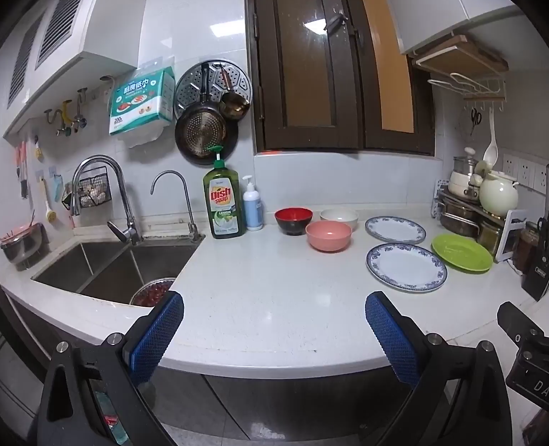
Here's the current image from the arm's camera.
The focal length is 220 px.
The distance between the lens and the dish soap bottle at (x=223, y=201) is 65 cm.
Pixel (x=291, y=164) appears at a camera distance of 72 cm.
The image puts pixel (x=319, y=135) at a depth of 68 cm.
